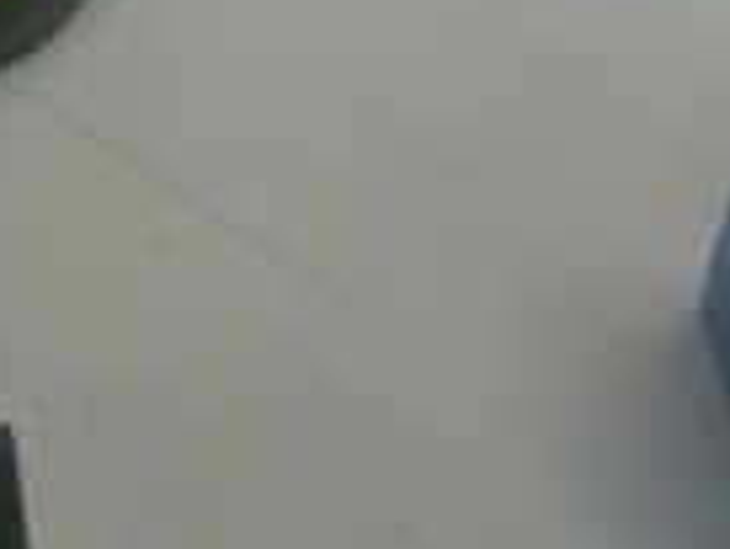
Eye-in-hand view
If I drew a straight line from the spot at (87, 327) to the spot at (365, 199), how long would it be?
a) 2.0 in b) 3.8 in
a)
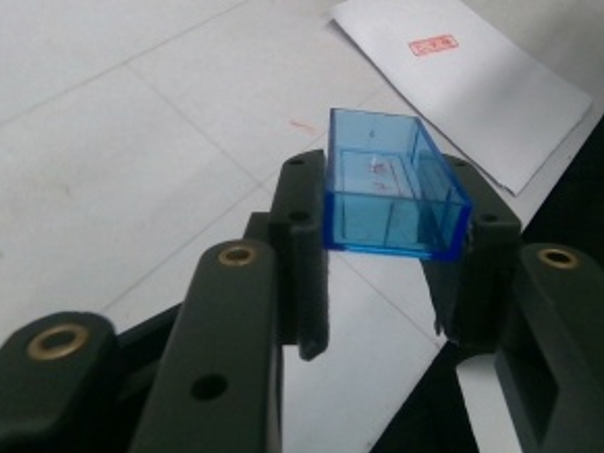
If I drew a straight line from the spot at (198, 250) to the spot at (256, 100), how long would it be?
a) 1.8 in b) 3.4 in
b)
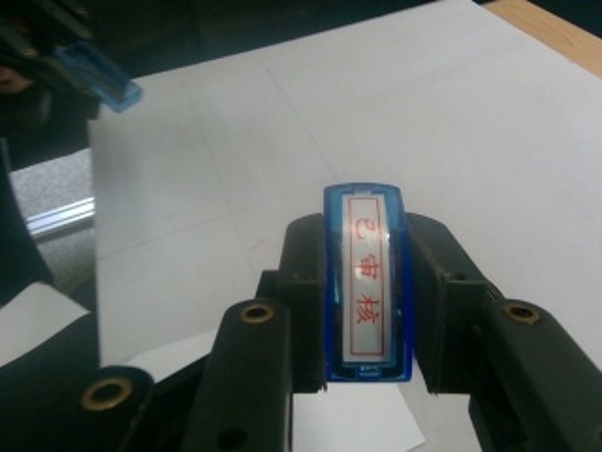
If I drew a straight line from the blue stamp near (365, 283) to the spot at (307, 51), how long would it be?
a) 10.2 in b) 18.0 in c) 31.7 in
b)
